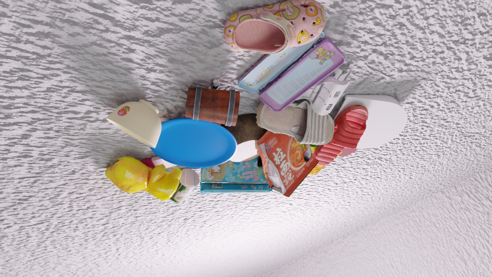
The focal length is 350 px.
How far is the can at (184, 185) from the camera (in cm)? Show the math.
Edge pixels: (191, 168), (178, 202)
Physical span across the line of sight ≈ 11.7 cm
Span in the image = √((191 - 178)² + (202 - 168)²) = 36 px
Distance from the camera = focal length · physical span / span in the image = 350 · 11.7 / 36 = 113.7 cm
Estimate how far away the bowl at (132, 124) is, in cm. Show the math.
Edge pixels: (107, 117), (156, 146)
Physical span across the line of sight ≈ 12.3 cm
Span in the image = √((156 - 107)² + (146 - 117)²) = 57 px
Distance from the camera = focal length · physical span / span in the image = 350 · 12.3 / 57 = 75.5 cm
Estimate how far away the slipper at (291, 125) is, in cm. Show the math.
Edge pixels: (259, 104), (333, 133)
Physical span across the line of sight ≈ 21.4 cm
Span in the image = √((333 - 259)² + (133 - 104)²) = 79 px
Distance from the camera = focal length · physical span / span in the image = 350 · 21.4 / 79 = 94.8 cm
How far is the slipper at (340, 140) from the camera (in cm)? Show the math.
Edge pixels: (361, 105), (324, 165)
Physical span across the line of sight ≈ 21.3 cm
Span in the image = √((361 - 324)² + (165 - 105)²) = 70 px
Distance from the camera = focal length · physical span / span in the image = 350 · 21.3 / 70 = 106.5 cm
